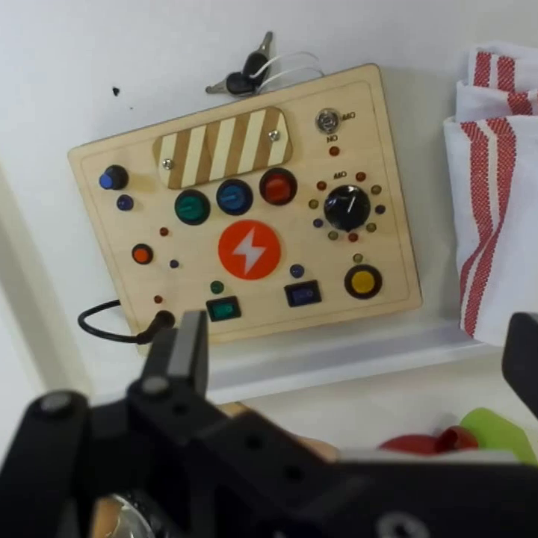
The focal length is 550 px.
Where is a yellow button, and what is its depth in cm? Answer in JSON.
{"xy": [362, 282], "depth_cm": 33.8}
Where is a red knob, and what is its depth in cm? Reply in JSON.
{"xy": [278, 187], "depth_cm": 32.0}
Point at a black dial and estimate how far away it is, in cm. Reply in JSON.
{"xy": [347, 208], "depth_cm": 31.3}
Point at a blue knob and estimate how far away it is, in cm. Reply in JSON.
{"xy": [235, 197], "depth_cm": 32.7}
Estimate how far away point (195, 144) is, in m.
0.323
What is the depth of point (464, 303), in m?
0.319
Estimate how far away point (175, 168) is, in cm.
33.0
